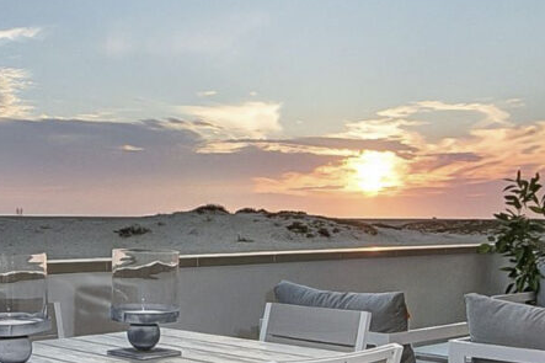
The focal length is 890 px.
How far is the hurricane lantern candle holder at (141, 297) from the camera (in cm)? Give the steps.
Edge pixels: (144, 250), (143, 359)
True size: about 32.1 cm
Apparent size = sqrt((144 - 143)^2 + (359 - 250)^2) = 109 px
Depth = focal length * true size / apparent size = 890 * 32.1 / 109 = 262.1 cm
